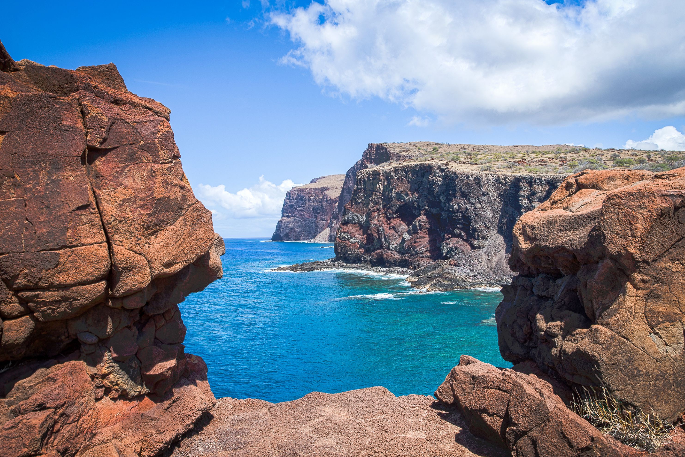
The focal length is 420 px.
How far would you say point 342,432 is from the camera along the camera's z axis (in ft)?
33.5

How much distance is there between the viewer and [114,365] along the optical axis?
9.05m

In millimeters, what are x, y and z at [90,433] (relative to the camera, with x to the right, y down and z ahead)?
(-4954, 4041, 8213)

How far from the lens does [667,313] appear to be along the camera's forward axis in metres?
8.08

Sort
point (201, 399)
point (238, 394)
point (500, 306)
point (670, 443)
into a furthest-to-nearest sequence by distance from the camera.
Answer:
1. point (238, 394)
2. point (500, 306)
3. point (201, 399)
4. point (670, 443)

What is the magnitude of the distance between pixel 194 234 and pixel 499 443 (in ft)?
27.9

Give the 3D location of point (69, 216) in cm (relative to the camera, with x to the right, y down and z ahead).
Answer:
(-540, -24, 826)

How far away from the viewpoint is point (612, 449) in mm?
7289

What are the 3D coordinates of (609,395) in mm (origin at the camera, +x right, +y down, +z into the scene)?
(5216, 3262, 8153)

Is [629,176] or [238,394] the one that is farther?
[238,394]

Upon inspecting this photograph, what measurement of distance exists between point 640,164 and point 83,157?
63.1m

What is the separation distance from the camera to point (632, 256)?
27.0ft

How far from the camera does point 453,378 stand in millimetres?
10925

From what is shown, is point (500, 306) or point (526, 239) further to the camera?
point (500, 306)

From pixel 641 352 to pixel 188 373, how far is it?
10.8m

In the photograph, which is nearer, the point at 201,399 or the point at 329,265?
the point at 201,399

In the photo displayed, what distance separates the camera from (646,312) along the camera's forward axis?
8171mm

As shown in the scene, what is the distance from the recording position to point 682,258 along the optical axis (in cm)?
810

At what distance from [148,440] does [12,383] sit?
2826 mm

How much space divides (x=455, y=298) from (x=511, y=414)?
33569 mm

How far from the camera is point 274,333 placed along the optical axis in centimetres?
3035

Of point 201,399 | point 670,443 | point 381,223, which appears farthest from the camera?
point 381,223

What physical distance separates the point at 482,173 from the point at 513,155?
19.7 m
